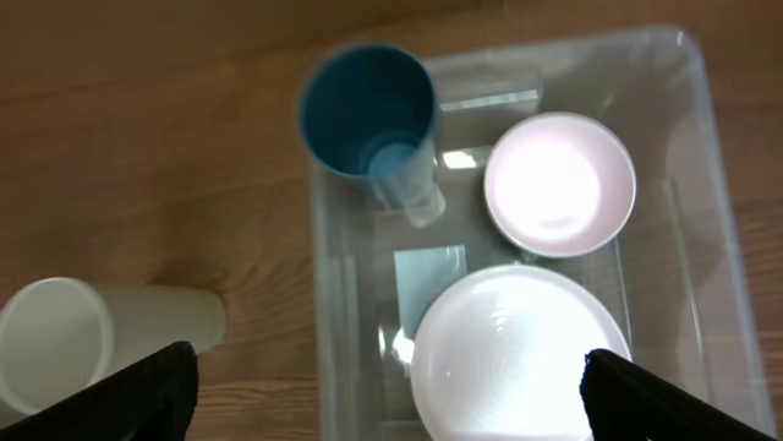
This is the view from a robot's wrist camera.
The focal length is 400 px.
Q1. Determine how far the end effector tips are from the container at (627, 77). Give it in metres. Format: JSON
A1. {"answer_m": 0.308}

